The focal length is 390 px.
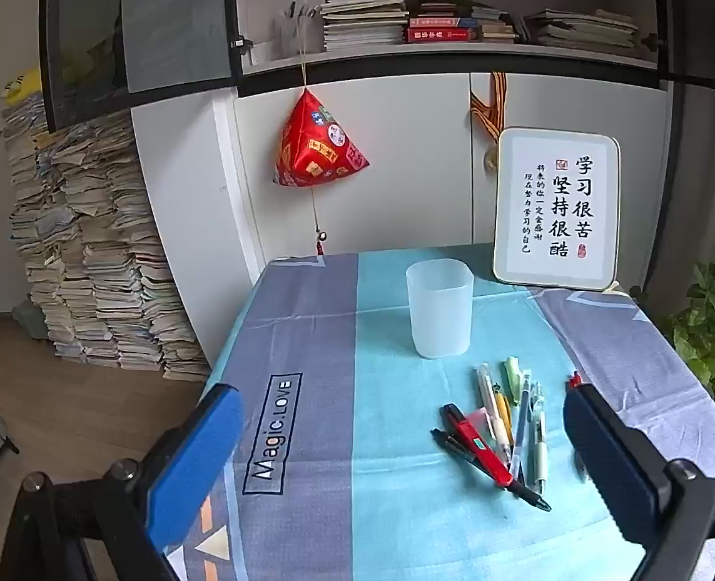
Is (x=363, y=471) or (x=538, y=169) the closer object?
(x=363, y=471)

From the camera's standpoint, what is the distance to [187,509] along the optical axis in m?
0.073

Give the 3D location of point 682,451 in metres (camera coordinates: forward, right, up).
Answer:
(0.243, 0.301, -0.161)

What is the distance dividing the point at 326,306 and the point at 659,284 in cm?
96.3

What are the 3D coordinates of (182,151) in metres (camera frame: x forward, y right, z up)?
(0.755, -0.400, 0.303)

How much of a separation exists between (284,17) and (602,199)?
0.760m

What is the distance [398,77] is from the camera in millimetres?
699

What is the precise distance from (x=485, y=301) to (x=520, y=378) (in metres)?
0.165

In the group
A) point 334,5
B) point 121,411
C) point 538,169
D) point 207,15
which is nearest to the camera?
point 538,169

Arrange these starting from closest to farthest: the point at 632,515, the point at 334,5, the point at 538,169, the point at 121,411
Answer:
the point at 632,515 < the point at 538,169 < the point at 334,5 < the point at 121,411

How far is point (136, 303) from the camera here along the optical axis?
1.115 m

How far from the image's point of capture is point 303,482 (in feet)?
1.017

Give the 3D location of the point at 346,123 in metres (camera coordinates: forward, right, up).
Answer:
(0.759, -0.031, 0.351)

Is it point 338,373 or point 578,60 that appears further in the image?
point 578,60

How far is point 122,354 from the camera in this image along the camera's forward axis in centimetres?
125.5

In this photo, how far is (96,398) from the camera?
1.153 metres

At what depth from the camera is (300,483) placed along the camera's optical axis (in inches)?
12.19

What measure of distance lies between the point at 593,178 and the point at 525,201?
114mm

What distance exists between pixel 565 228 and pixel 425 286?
245mm

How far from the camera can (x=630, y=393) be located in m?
0.323

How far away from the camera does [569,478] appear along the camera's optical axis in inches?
10.43

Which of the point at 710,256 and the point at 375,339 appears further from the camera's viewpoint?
the point at 710,256

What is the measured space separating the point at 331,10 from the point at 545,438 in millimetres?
876
